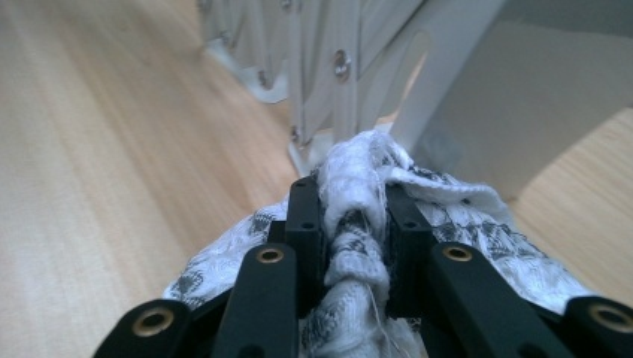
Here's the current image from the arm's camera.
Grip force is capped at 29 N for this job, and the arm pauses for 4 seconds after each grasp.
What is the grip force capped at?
29 N
Which has the larger distance to the camera, the surface at (205, 188) or the bunched white cloth at (359, 185)? Answer in a sentence.
Ranking the surface at (205, 188) and the bunched white cloth at (359, 185) by depth, the farther comes out as the surface at (205, 188).
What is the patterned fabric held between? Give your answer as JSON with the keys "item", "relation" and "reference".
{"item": "patterned fabric", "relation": "between", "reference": "black gripper fingers"}
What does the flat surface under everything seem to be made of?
Light wood or wood-look material
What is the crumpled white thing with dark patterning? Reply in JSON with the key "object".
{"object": "cloth"}
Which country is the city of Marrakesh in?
Marrakesh is in Morocco.
